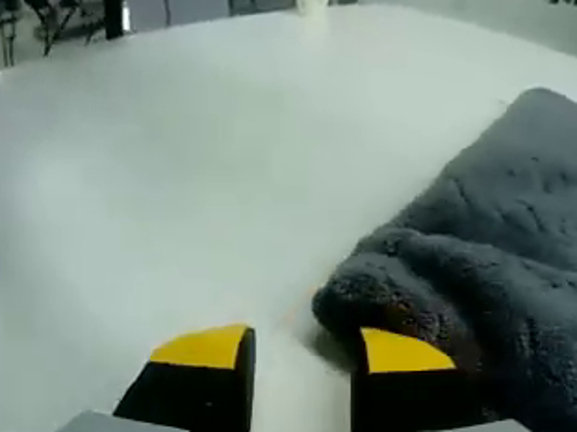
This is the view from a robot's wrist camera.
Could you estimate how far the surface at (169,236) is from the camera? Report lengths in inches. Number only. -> 7
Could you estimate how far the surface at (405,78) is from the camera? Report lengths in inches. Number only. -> 16
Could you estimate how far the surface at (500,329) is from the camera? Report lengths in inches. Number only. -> 4
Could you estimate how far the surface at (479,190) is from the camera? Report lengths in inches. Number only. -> 7
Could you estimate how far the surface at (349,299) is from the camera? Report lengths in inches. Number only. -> 5
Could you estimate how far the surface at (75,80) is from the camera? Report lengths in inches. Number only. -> 13
